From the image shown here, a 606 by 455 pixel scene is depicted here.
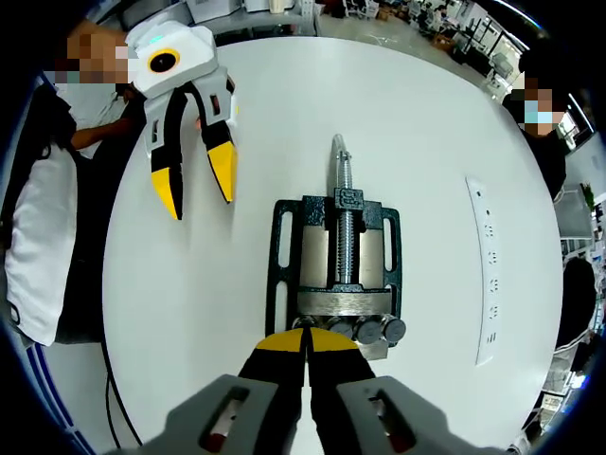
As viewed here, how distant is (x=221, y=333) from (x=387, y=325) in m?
0.162

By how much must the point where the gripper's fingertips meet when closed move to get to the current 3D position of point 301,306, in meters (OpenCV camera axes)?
(-0.007, -0.006, 0.023)

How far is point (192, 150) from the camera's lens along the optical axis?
0.231 metres

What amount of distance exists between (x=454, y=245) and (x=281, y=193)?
0.744 ft

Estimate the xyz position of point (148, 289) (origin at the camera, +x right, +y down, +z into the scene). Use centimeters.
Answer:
(-19.5, 6.8, 18.5)

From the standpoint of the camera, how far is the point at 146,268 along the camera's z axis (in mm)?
191

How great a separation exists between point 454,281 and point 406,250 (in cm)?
8.4

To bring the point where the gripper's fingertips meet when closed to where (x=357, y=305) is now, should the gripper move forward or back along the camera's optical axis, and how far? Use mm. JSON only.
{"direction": "forward", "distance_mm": 24}

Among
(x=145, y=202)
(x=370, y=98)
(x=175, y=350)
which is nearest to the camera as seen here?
(x=175, y=350)

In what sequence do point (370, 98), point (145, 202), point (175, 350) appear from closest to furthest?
point (175, 350), point (145, 202), point (370, 98)

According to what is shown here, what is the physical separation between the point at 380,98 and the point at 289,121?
0.171m

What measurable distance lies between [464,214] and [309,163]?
22.9 centimetres

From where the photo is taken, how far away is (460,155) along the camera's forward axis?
245 mm

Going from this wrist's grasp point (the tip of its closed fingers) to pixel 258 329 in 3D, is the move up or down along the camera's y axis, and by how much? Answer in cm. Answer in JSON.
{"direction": "down", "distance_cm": 3.3}

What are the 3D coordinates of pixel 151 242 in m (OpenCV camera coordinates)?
(-0.194, 0.009, 0.199)

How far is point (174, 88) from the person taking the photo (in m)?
0.123

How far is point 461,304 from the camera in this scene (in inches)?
7.44

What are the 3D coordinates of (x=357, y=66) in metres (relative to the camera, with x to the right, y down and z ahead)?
(0.107, -0.346, 0.294)

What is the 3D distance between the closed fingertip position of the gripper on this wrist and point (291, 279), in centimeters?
7.1

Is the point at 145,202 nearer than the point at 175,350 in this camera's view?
No

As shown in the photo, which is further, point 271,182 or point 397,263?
point 271,182

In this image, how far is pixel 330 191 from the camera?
0.717 feet

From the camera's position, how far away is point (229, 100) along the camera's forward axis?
136 mm

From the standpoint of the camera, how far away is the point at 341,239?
17.0cm

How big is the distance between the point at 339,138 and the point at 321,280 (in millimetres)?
167

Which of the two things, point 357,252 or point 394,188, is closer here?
point 357,252

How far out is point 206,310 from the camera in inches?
7.25
